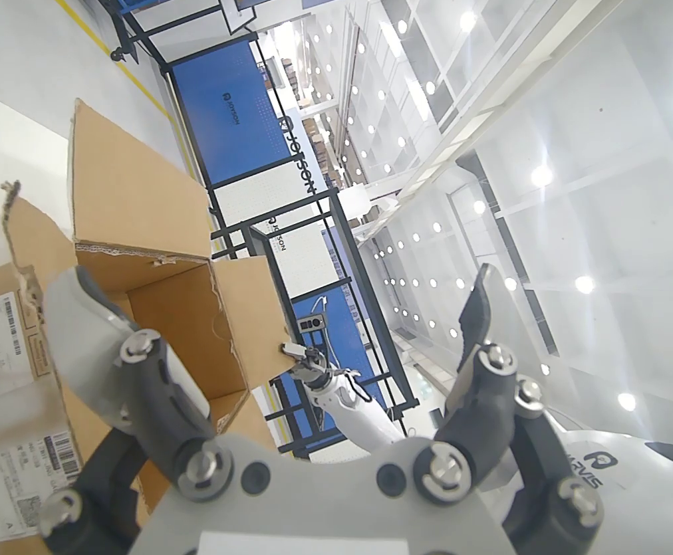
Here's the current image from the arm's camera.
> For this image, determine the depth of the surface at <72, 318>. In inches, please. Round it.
Roughly 3 in.
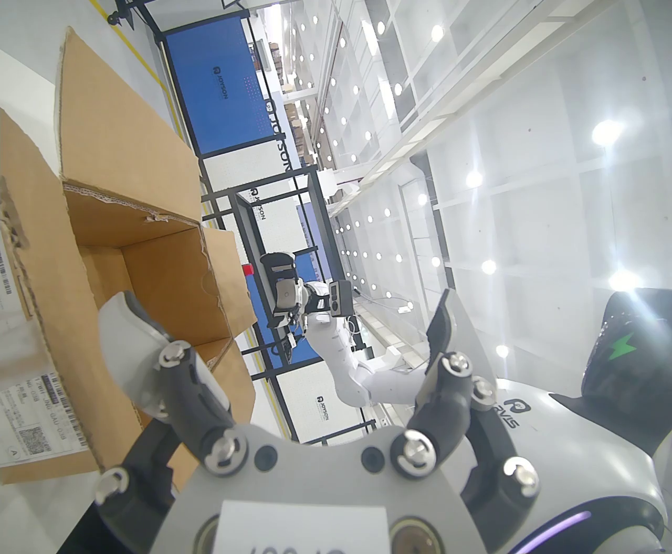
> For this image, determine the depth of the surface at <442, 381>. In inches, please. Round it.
Roughly 3 in.
